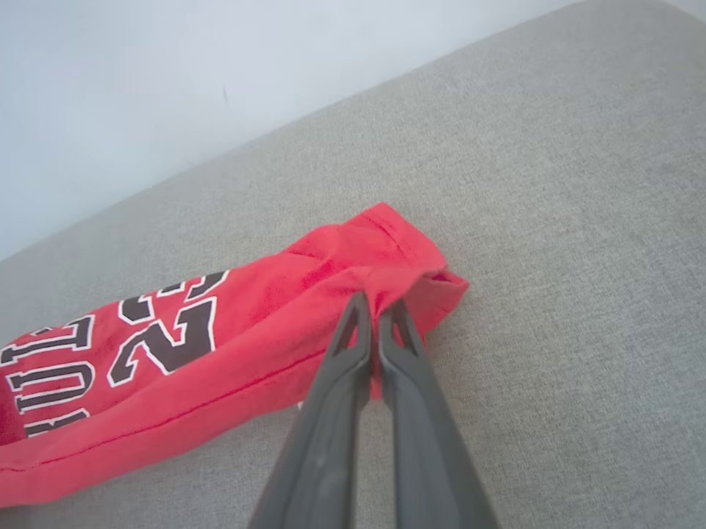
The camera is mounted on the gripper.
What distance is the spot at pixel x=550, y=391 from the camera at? Maybe 6.5 inches.
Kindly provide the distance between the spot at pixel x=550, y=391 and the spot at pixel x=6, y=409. It comes to 13.8 inches.
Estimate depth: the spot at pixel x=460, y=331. The depth is 7.7 inches.
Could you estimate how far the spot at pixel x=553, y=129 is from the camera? Its depth is about 10.0 inches.
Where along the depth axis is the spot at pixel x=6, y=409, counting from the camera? Close to 9.9 inches.
